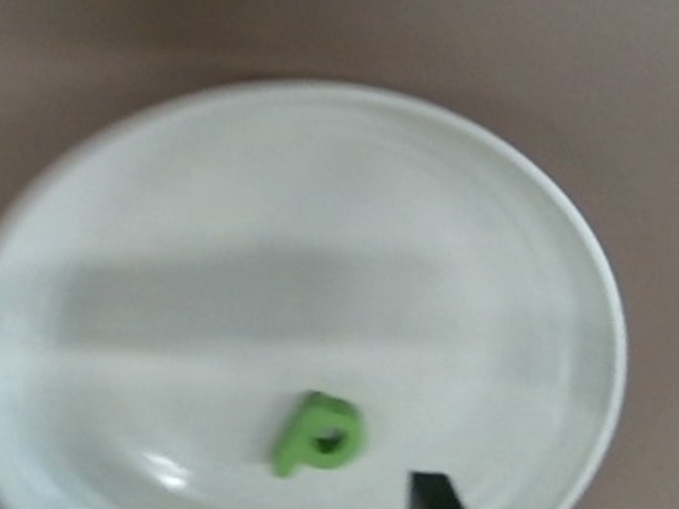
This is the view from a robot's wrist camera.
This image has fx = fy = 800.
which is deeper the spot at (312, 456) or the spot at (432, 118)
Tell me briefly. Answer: The spot at (312, 456) is further.
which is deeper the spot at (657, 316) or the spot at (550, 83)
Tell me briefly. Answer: The spot at (657, 316) is further.
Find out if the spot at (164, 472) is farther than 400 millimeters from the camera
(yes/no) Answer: no
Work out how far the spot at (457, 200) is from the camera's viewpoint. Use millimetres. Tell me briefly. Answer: Around 238 millimeters.
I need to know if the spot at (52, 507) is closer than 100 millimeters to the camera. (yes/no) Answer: no
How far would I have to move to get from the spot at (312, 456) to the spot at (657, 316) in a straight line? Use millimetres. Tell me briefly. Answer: About 121 millimeters.
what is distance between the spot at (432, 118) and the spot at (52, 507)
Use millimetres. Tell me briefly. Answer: Around 175 millimeters.
